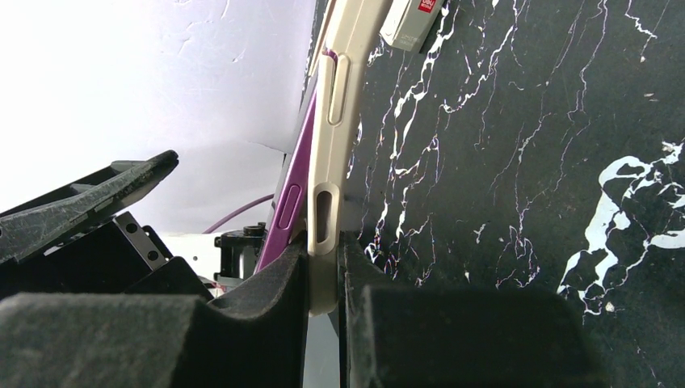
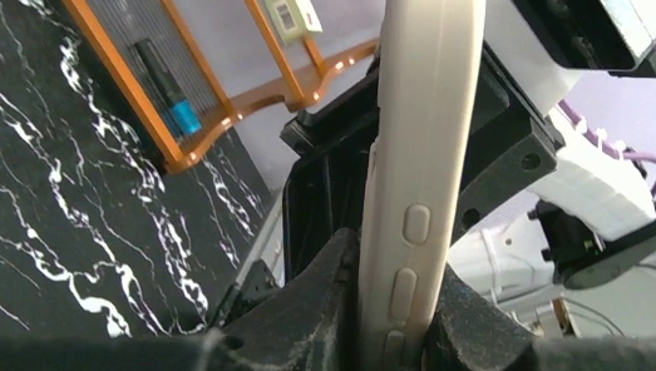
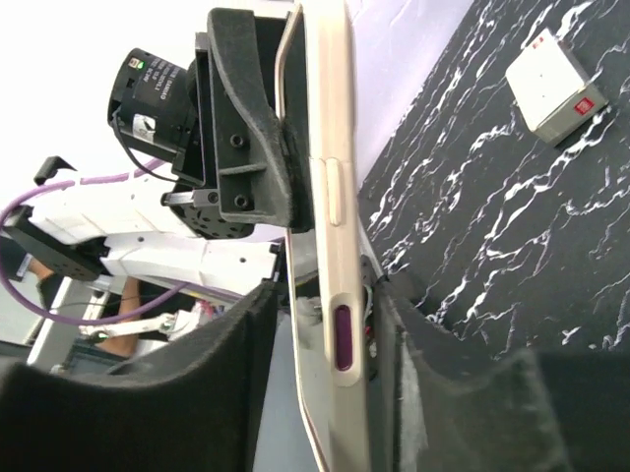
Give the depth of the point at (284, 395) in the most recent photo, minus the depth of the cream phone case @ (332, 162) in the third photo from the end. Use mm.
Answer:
620 mm
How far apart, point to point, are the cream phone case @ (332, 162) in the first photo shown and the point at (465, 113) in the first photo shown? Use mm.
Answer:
194 mm
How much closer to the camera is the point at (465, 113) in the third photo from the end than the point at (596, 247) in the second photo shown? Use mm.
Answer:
216 mm
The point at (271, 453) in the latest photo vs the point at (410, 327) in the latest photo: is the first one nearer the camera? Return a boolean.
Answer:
false
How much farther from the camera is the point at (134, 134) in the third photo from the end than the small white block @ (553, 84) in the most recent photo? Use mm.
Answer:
264 mm
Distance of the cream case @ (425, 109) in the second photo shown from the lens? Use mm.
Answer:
70 mm
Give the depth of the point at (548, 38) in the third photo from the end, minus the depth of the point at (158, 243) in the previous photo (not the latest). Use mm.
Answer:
-327 mm
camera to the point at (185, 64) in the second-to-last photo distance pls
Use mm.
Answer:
662 mm
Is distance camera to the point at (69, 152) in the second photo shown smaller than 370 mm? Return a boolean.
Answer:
false
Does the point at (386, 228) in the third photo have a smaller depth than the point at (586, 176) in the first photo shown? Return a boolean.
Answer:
false
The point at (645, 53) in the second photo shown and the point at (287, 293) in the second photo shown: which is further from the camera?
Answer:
the point at (645, 53) in the second photo shown
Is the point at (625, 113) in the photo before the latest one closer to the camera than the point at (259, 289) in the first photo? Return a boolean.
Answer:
false
